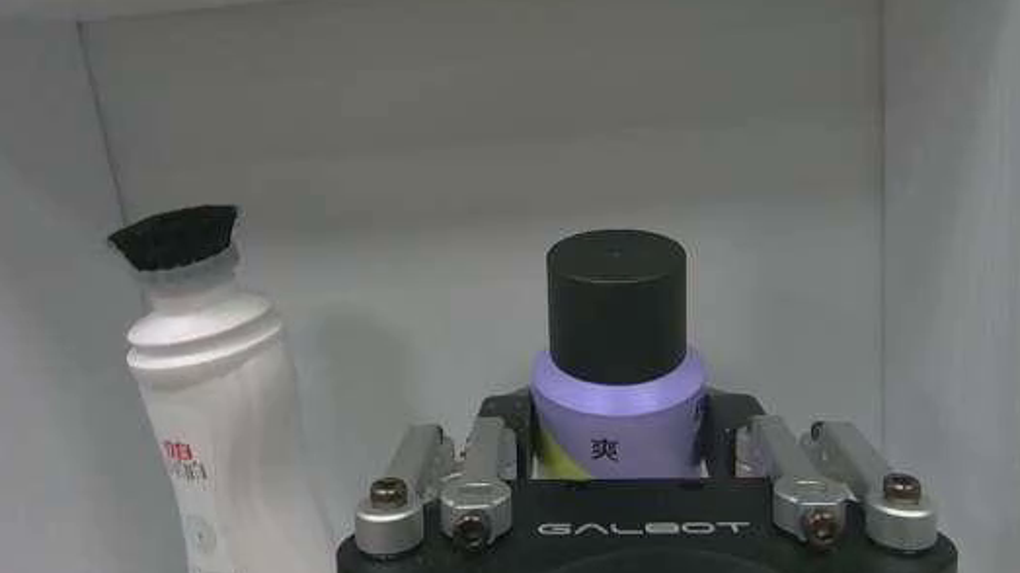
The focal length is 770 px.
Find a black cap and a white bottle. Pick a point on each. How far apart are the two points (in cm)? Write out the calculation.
Black cap: at (170, 240), depth ≈ 19.6 cm
White bottle: at (209, 361), depth ≈ 19.6 cm
Gap across the image ≈ 3.3 cm
Depth gap = 19.6 − 19.6 = 0.0 cm
Straight-line distance = √(gap across the image² + depth gap²) = √(3.3² + 0.0²) = 3.3 cm
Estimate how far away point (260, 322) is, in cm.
20.6
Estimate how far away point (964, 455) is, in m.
0.216
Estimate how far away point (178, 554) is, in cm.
26.7
